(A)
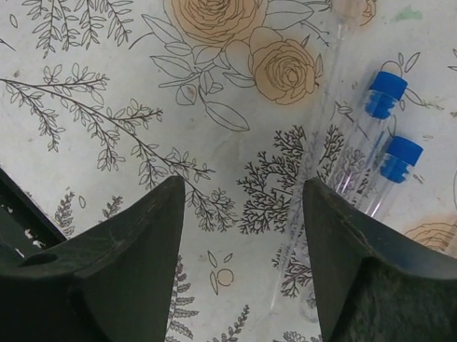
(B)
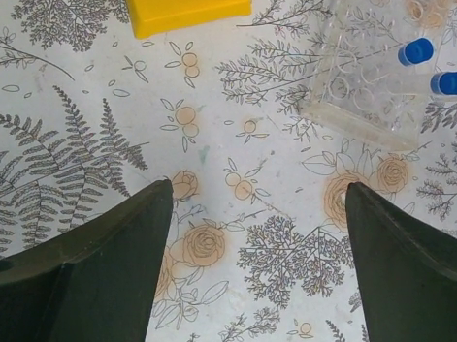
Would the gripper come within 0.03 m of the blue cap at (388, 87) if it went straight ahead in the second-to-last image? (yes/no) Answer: No
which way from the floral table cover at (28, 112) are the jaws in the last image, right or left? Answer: Right
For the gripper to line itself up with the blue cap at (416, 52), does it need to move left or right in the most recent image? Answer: Right
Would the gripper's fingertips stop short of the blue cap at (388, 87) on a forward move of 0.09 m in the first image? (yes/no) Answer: No
